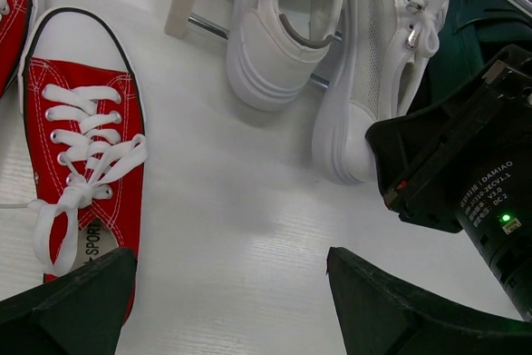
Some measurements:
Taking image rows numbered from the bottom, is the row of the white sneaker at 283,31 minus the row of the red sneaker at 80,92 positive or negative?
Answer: positive
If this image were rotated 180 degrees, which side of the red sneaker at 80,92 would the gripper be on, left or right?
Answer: left
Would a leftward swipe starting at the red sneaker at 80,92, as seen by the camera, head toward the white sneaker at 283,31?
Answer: no
